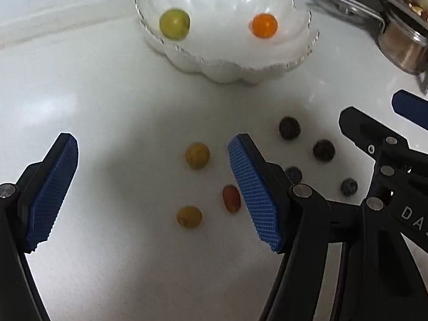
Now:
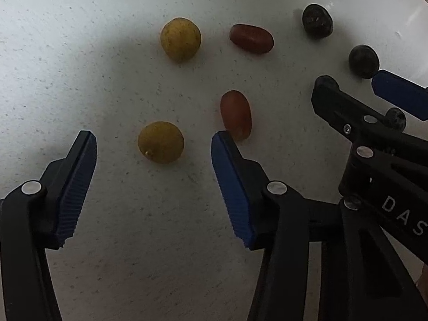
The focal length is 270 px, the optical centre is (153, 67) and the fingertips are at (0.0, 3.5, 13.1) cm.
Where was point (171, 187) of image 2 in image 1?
[191, 245]
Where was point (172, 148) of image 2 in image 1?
[194, 220]
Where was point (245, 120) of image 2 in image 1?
[237, 201]
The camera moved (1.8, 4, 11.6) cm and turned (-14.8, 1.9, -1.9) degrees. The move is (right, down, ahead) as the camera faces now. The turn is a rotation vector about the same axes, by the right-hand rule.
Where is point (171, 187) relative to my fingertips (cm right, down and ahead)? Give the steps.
Same point in image 1: (191, 245)
Lens distortion: too large to triangulate
Depth by eye: about 13.2 cm
Right of the camera: about 0.9 cm
Down from the camera: about 6.4 cm
From the fingertips = (right, down, depth) - fingertips = (0.9, 6.4, 13.2) - (0.0, 3.5, 13.1) = (0.9, 2.9, 0.1) cm
Between the fingers? no
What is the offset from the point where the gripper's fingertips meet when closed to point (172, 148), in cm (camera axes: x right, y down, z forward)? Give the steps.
Same point in image 1: (194, 220)
Lens distortion: too large to triangulate
Depth by eye: about 13.0 cm
Right of the camera = (x - centre x) * depth / focal length = (172 - 153) * 13.0 / 270 = 0.9 cm
Down from the camera = (y - centre y) * depth / focal length = (148 - 67) * 13.0 / 270 = 3.9 cm
From the fingertips = (right, down, depth) - fingertips = (0.9, 3.9, 13.0) - (0.0, 3.5, 13.1) = (0.9, 0.4, -0.1) cm
Between the fingers? yes
